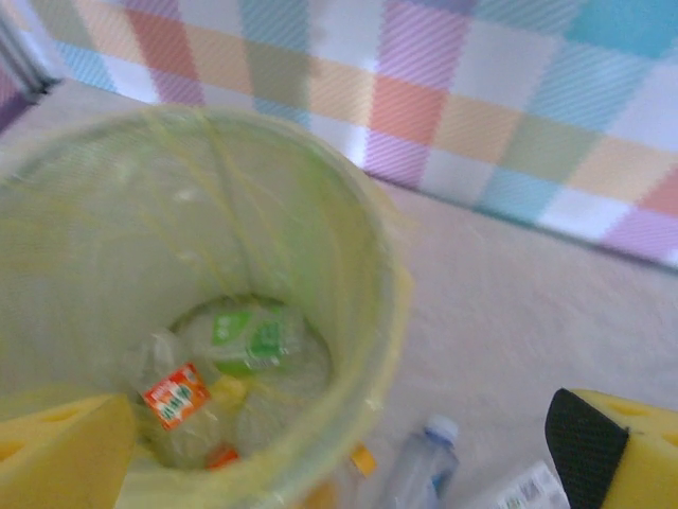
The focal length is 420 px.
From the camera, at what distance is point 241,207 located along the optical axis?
0.363 m

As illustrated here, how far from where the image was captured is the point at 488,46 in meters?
0.420

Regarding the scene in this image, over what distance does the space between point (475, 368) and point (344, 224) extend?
0.980 ft

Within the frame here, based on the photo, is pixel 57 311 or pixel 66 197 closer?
pixel 66 197

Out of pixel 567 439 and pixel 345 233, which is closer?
pixel 567 439

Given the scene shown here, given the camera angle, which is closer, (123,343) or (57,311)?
(57,311)

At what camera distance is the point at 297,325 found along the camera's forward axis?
1.509ft

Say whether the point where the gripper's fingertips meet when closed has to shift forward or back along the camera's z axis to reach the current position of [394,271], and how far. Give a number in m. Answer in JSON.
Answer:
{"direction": "forward", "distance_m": 0.138}

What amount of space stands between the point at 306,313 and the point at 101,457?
0.393 m

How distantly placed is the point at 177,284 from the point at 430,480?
0.333 meters

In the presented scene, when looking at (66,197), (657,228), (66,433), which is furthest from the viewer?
(657,228)

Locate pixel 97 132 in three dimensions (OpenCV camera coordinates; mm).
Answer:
(-159, -84, 279)

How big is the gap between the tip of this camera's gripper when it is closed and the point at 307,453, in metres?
0.113

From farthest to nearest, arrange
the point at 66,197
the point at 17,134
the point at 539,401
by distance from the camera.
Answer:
the point at 17,134 → the point at 539,401 → the point at 66,197

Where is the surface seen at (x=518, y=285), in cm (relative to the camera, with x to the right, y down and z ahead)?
(24.2, 3.9, 54.3)

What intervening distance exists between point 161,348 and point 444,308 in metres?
0.332

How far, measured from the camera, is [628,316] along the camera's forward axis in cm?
52.6

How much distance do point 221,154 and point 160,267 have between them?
0.494 ft

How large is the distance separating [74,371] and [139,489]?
7.17 inches

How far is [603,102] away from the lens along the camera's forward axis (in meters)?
0.425

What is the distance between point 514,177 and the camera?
1.787 feet

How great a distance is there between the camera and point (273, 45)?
0.510 m

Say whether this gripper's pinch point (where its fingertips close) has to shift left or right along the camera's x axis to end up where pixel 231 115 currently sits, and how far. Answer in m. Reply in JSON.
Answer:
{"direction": "left", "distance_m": 0.073}

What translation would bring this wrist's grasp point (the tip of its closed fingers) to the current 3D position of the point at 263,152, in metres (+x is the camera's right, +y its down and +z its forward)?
(-0.053, -0.110, 0.209)

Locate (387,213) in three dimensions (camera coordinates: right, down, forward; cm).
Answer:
(3.1, -2.5, 24.6)

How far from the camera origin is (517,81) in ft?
1.439

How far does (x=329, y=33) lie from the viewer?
472 mm
